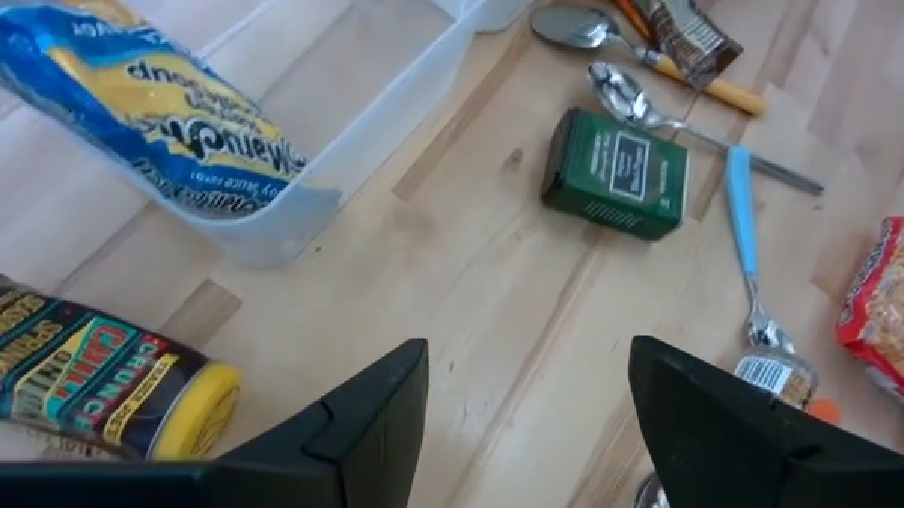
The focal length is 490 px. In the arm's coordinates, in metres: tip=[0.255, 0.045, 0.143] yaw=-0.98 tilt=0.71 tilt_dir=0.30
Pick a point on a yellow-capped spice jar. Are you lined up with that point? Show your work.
Yellow-capped spice jar: pixel (104, 371)
Spot straight below the gripper: (437, 401)
Error right in the image ≈ -0.137 m
Error up in the image ≈ 0.008 m
Image right, in the arm's axes = (cos(yaw), sin(yaw)) = (cos(-0.98), sin(-0.98)) = (0.557, -0.830)
Image up, in the arm's axes = (-sin(yaw), cos(yaw)) = (0.830, 0.557)
Move = error right · image right + error up · image up = -0.137 · (0.557, -0.830) + 0.008 · (0.830, 0.557) = (-0.070, 0.118) m
New position = tip + move = (0.255, 0.045) + (-0.070, 0.118) = (0.185, 0.163) m
Distance to move = √((-0.070)² + 0.118²) = 0.137 m
Lined up (within 0.02 m)? 0.137 ≥ 0.02, so no
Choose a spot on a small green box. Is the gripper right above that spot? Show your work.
Small green box: pixel (616, 174)
Spot straight below the gripper: (437, 401)
Error right in the image ≈ 0.099 m
Error up in the image ≈ 0.130 m
Image right, in the arm's axes = (cos(yaw), sin(yaw)) = (cos(-0.98), sin(-0.98)) = (0.557, -0.830)
Image up, in the arm's axes = (-sin(yaw), cos(yaw)) = (0.830, 0.557)
Move = error right · image right + error up · image up = 0.099 · (0.557, -0.830) + 0.130 · (0.830, 0.557) = (0.163, -0.010) m
New position = tip + move = (0.255, 0.045) + (0.163, -0.010) = (0.418, 0.035) m
Distance to move = √(0.163² + (-0.010)²) = 0.163 m
Lined up (within 0.02 m)? 0.163 ≥ 0.02, so no
